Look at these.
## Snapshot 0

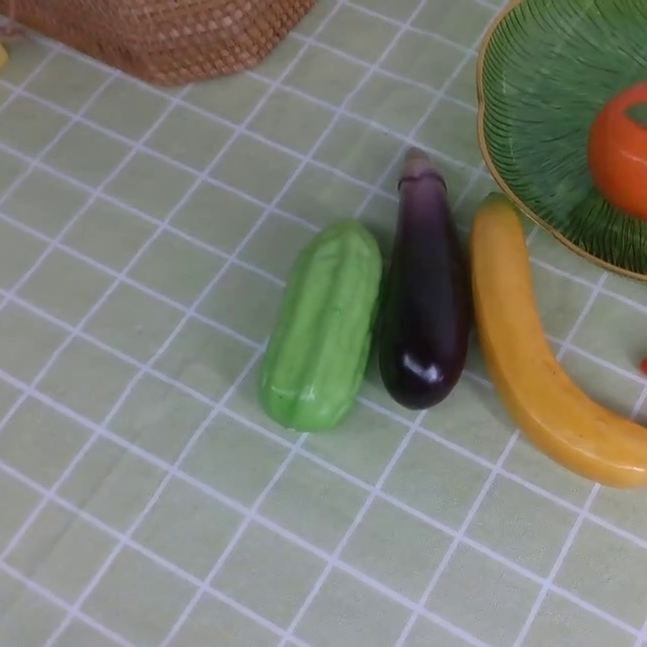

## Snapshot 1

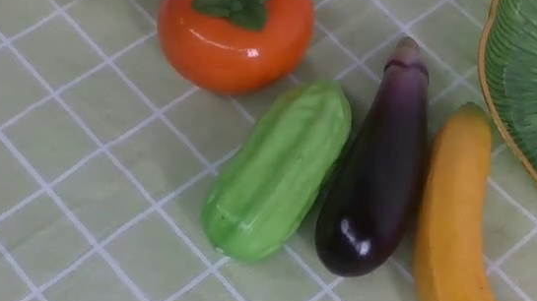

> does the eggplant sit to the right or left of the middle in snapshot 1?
Right
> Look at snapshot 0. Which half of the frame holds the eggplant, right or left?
Right
